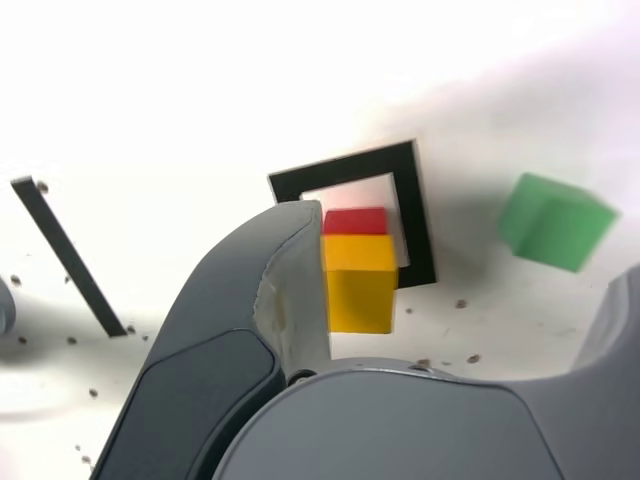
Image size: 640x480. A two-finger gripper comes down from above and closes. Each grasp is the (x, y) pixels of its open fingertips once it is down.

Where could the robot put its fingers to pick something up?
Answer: [[476, 192], [602, 243]]

